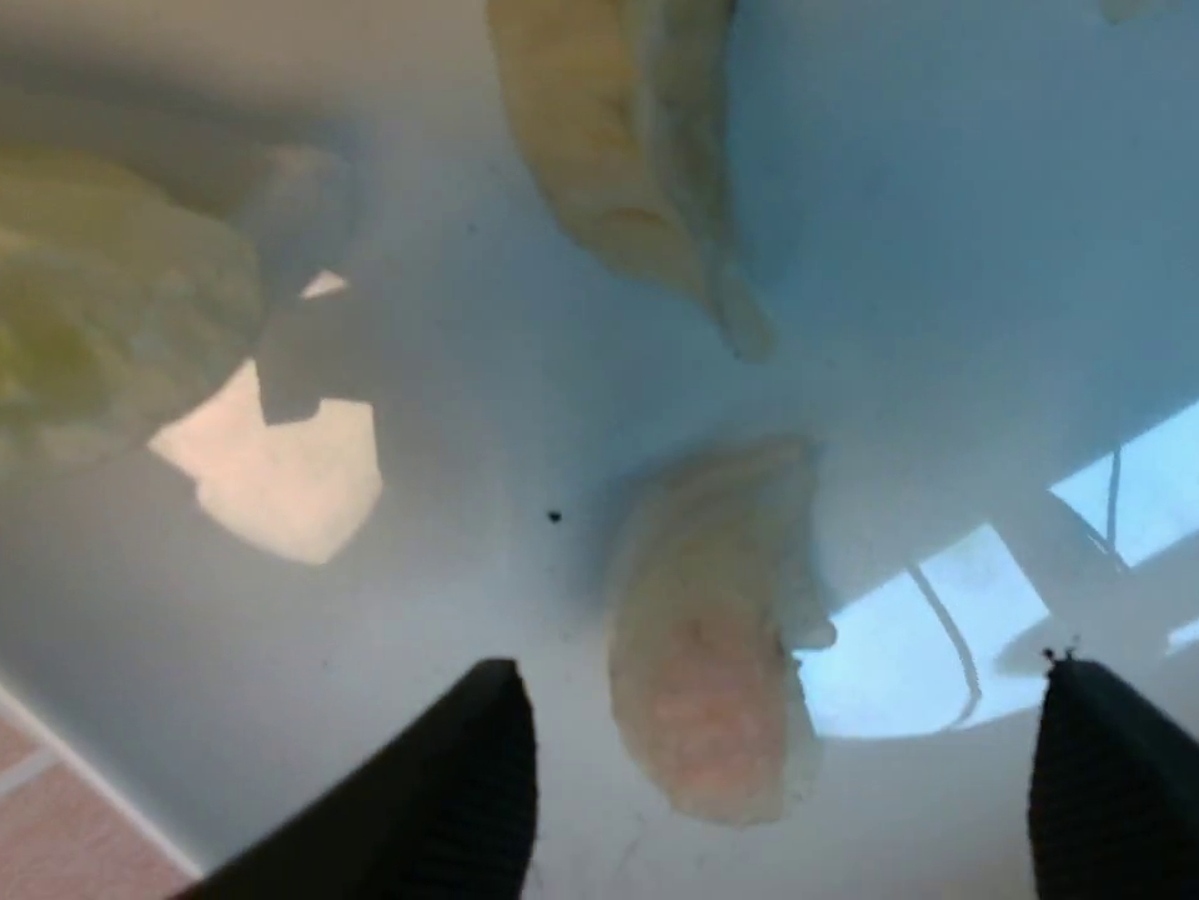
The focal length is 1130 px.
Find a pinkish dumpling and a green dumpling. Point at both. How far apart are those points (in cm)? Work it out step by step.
Pinkish dumpling: at (706, 638), depth: about 13.9 cm
Green dumpling: at (75, 313), depth: about 9.9 cm
Gap across the image: about 6.3 cm
Depth gap = 13.9 - 9.9 = 4.0 cm
Distance = sqrt(gap across the image^2 + depth gap^2) = sqrt(6.3^2 + 4.0^2) = 7.5 cm
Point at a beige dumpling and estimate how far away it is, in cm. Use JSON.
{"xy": [626, 150], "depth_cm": 10.1}
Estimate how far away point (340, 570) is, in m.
0.132
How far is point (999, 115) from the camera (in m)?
0.124
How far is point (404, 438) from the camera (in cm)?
12.6
